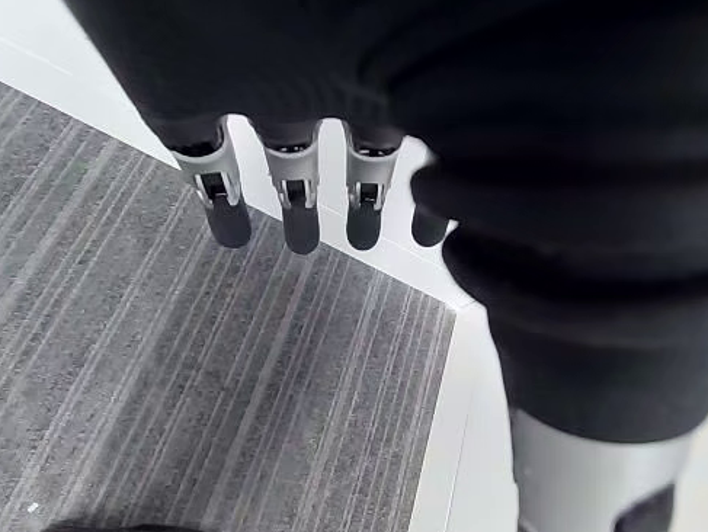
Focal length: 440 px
**Depth order question: does point <508, 444> come after point <118, 505> going away from the camera? Reply YES or NO.**
YES

**Which is at less depth: point <524, 474> or point <403, 481>?**
Point <524, 474>

**what's the real distance point <524, 474> to point <508, 444>
I need it in inches.**
21.4 inches

**Is point <151, 371> located more distant from the camera compared to point <135, 103>? Reply YES or NO.**
YES

**From where this photo was taken, how far away is point <432, 121>? I need it in inches.**
2.4 inches

**Please estimate how far point <432, 121> lies from point <135, 103>. I need it in inches.**
2.4 inches

